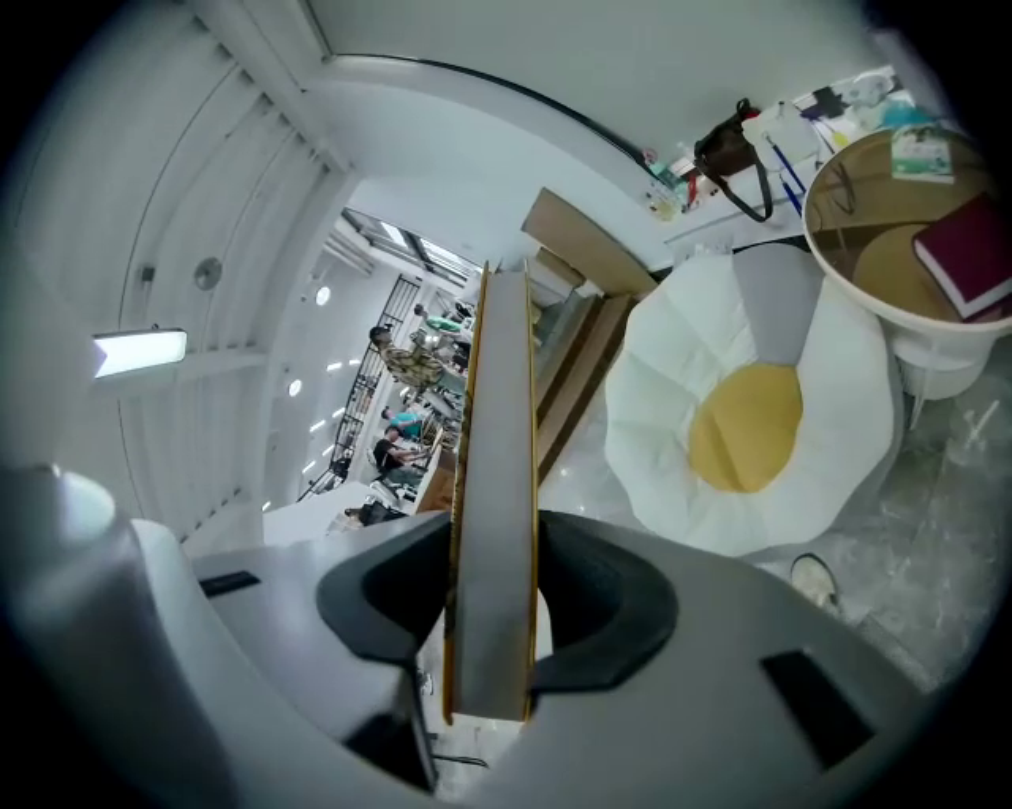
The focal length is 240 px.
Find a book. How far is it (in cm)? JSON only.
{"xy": [492, 523], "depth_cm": 8.9}
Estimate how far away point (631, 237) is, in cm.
121.1
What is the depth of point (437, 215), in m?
2.146
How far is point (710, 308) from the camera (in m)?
0.569
